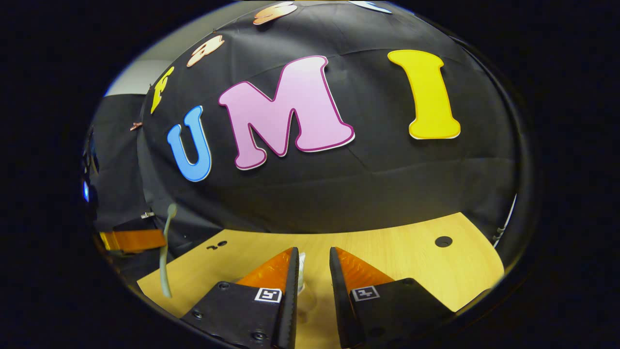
depth reading for the surface at (319,257) = 15.2 inches
more distant of the surface at (302,163) / the surface at (413,260) = The surface at (302,163)
sensor-to-surface at (252,147) distance = 16.6 inches
depth to the surface at (283,114) = 14.5 inches
the surface at (188,151) camera distance = 19.4 inches
estimated depth of the surface at (336,192) = 16.6 inches
